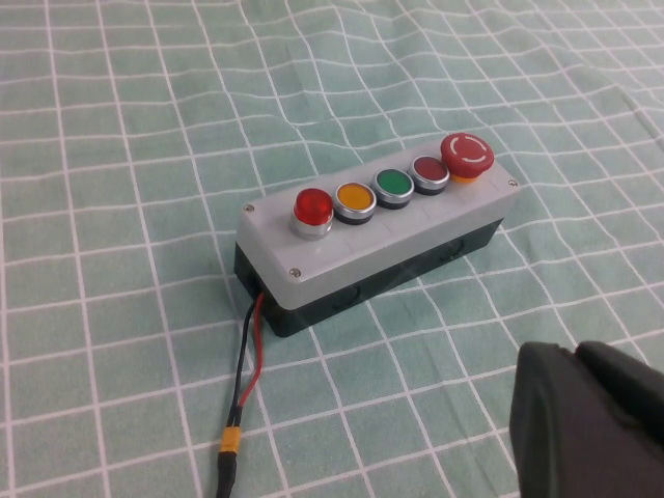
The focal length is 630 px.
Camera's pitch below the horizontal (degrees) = 50
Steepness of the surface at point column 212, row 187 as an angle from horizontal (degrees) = 0
